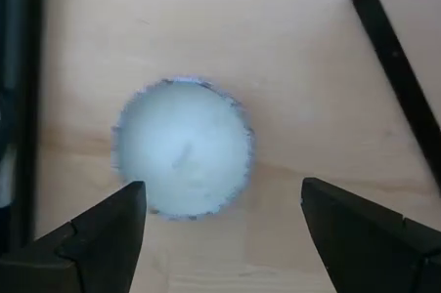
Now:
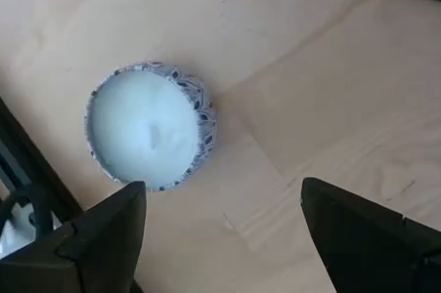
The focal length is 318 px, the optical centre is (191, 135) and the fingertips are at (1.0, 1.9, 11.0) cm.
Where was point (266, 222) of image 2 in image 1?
[198, 287]
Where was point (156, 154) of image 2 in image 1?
[172, 175]
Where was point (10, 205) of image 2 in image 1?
out of view
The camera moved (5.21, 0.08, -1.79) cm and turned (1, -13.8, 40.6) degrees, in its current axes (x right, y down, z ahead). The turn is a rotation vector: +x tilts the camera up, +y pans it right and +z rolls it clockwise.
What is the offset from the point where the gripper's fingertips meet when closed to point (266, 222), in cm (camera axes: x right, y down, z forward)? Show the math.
Same point in image 1: (198, 287)
Lens distortion: small
Corrected for the turn = (198, 287) rotated by (-1, 13.8, -40.6) degrees = (380, 233)
Shift in x = 380 - 266 = 114 px
Pixels from centre = 380 - 191 = 189 px
Depth = (focal length * move right - pixels from centre * move ahead) / shift = (318 * 5.21 - 189 * (-1.79)) / 114 = (1656.78 - (-338.31)) / 114 = 1995.09 / 114 = 17.5 cm
Right of the camera = (x - centre x) * depth / focal length = (266 - 191) * 17.5 / 318 = 4.1 cm
Down from the camera = (y - centre y) * depth / focal length = (222 - 135) * 17.5 / 318 = 4.8 cm
Offset = (right, down, depth) - fingertips = (4.1, 4.8, 17.5) - (1.0, 1.9, 11.0) = (3.1, 2.9, 6.5) cm
Between the fingers? no
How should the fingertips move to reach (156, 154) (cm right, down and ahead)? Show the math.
Same point in image 1: (172, 175)
Lens distortion: small
Corrected for the turn = (172, 175) rotated by (-1, 13.8, -40.6) degrees = (277, 157)
Shift in x = 277 - 156 = 121 px
Pixels from centre = 277 - 191 = 86 px
Depth = (focal length * move right - pixels from centre * move ahead) / shift = (318 * 5.21 - 86 * (-1.79)) / 121 = (1656.78 - (-153.94)) / 121 = 1810.72 / 121 = 15.0 cm
Right of the camera = (x - centre x) * depth / focal length = (156 - 191) * 15.0 / 318 = -1.7 cm
Down from the camera = (y - centre y) * depth / focal length = (154 - 135) * 15.0 / 318 = 0.9 cm
Offset = (right, down, depth) - fingertips = (-1.7, 0.9, 15.0) - (1.0, 1.9, 11.0) = (-2.7, -1.0, 4.0) cm
Between the fingers? no
